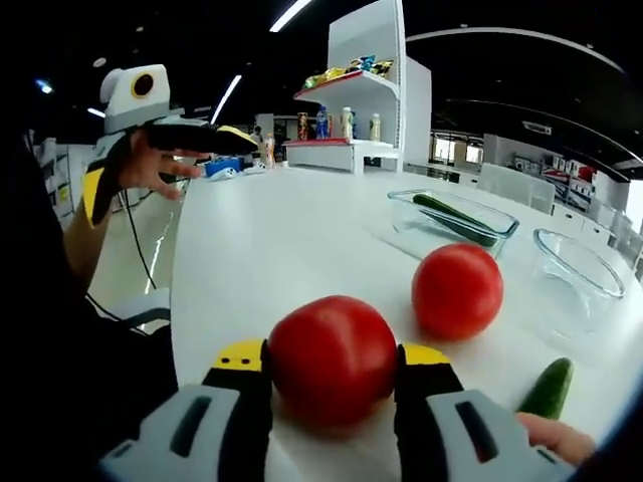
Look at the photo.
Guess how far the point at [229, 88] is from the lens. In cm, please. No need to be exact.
368
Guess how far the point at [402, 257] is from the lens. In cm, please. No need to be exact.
26
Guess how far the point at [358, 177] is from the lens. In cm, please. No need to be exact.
89
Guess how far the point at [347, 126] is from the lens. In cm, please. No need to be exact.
94
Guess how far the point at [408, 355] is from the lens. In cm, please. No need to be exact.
8
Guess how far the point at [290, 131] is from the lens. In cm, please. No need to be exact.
640
